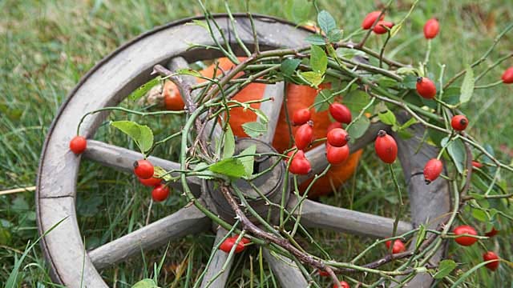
Camera distance of the wheel spoke at (345,219)? (Unit: centimeters) A rough figure will do. Number only.
85

Estimate the camera's range to the orange pumpkin at (282,128). (Unit: centimeters) A rough figure will do. Number only.
91

What's the distance from my viewpoint to the cluster of rose hips at (332,138)? (Unit: centimeters) A rough figure will do. Number only.
72

Please estimate how far the cluster of rose hips at (332,138) lies from the small red berry at (385,147). (Unit: centimeters) A rough figure will do. Number only.
4

How far into the scene is the surface at (344,20), counting from the camera? (Unit: centimeters) A rough figure will do. Number only.
118

Depth estimate for the green leaf at (136,134), please. (Unit: centimeters) A rough figure will do. Number only.
71

